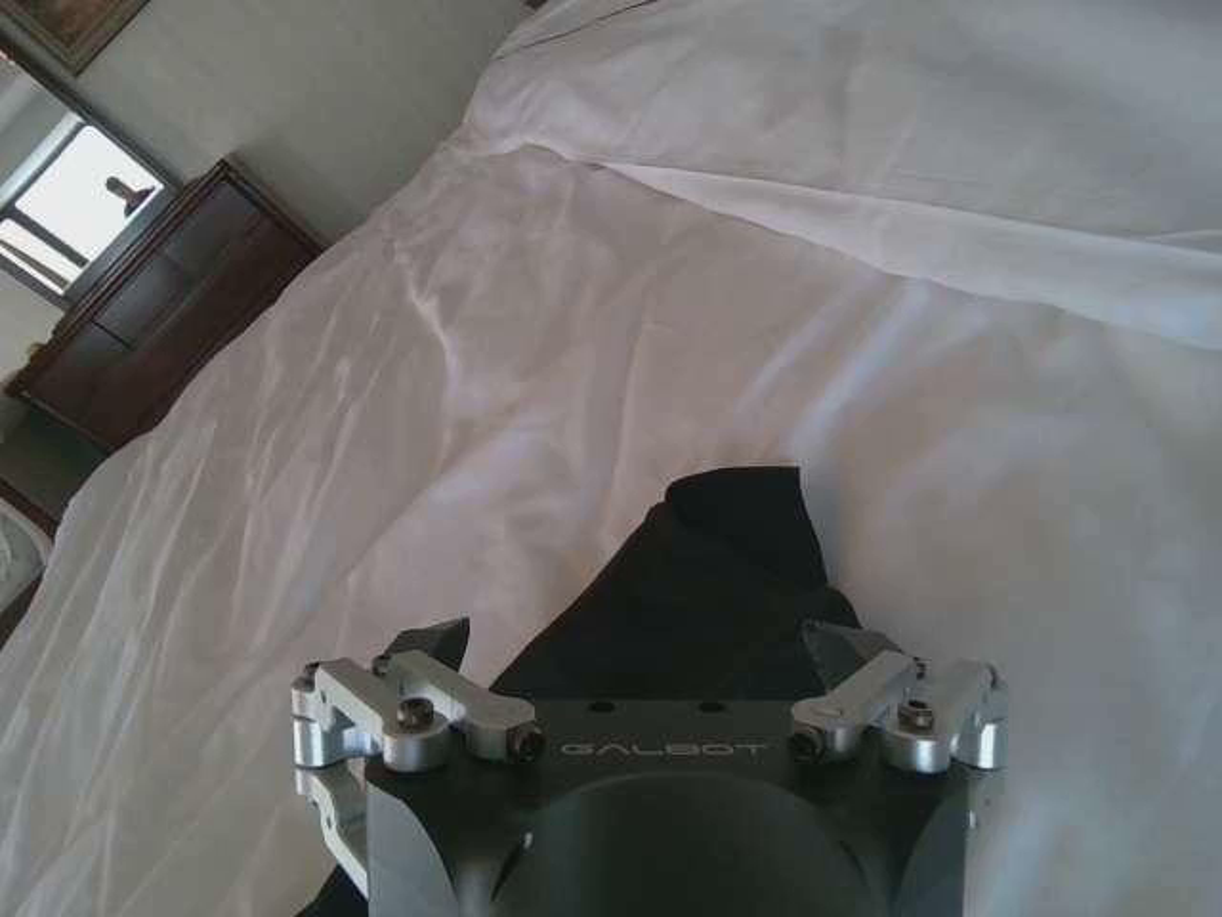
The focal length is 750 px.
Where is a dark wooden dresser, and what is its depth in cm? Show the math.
Location: (218, 256)
Opposite edges: (61, 419), (270, 202)
Span in the image = sqrt((270 - 61)^2 + (419 - 202)^2) = 301 px
True span ≈ 110.8 cm
Depth = focal length * true span / span in the image = 750 * 110.8 / 301 = 276.1 cm
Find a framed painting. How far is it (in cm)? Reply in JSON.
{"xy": [73, 29], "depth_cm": 263.2}
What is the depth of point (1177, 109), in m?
0.259
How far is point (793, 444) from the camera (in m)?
0.346
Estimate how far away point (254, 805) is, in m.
0.443
